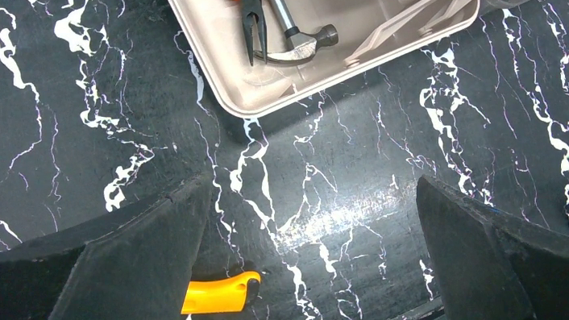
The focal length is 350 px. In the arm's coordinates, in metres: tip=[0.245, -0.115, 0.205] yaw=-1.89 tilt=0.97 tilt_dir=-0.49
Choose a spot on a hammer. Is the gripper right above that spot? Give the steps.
Hammer: pixel (303, 43)
Where the gripper would land: (268, 172)
Gap right in the image ~ 0.029 m
Gap up in the image ~ 0.121 m
Image right, in the arm's axes = (cos(yaw), sin(yaw)) = (cos(-1.89), sin(-1.89)) = (-0.314, -0.949)
Image up, in the arm's axes = (-sin(yaw), cos(yaw)) = (0.949, -0.314)
Move = gap right * image right + gap up * image up = 0.029 * (-0.314, -0.949) + 0.121 * (0.949, -0.314) = (0.106, -0.066) m
Target = tip + move = (0.245, -0.115) + (0.106, -0.066) = (0.351, -0.181) m
Distance to move = sqrt(0.106**2 + (-0.066)**2) = 0.125 m
Lined up (within 0.02 m)? 0.125 >= 0.02, so no
